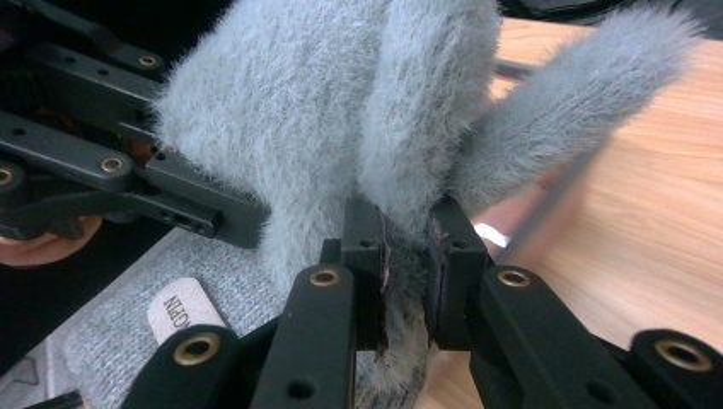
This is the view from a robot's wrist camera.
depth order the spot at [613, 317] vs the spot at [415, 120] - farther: spot at [613, 317]
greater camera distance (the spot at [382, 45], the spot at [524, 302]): spot at [382, 45]
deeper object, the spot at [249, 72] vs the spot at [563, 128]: spot at [249, 72]
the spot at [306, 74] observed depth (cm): 12
